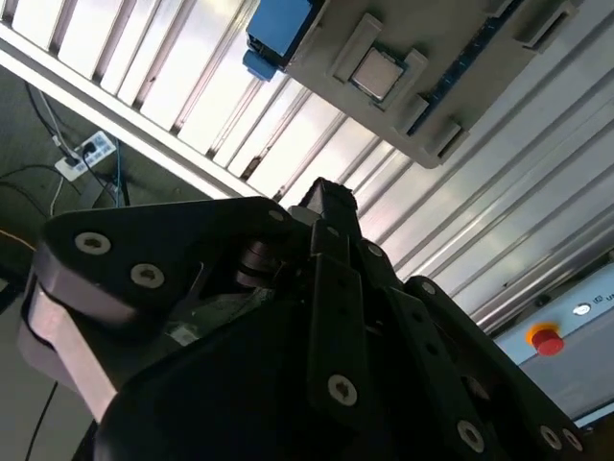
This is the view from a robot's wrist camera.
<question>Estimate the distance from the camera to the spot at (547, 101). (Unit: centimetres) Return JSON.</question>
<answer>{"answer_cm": 33.8}</answer>
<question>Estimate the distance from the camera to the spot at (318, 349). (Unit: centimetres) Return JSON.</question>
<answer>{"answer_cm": 7.1}</answer>
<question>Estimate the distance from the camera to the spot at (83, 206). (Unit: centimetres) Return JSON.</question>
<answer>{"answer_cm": 132.1}</answer>
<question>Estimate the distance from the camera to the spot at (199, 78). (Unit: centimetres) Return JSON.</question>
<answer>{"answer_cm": 33.9}</answer>
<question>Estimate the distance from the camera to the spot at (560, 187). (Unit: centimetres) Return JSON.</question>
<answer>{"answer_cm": 37.9}</answer>
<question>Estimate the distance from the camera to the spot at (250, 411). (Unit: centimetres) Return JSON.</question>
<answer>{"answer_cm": 6.1}</answer>
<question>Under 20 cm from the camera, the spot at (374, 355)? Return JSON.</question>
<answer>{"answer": true}</answer>
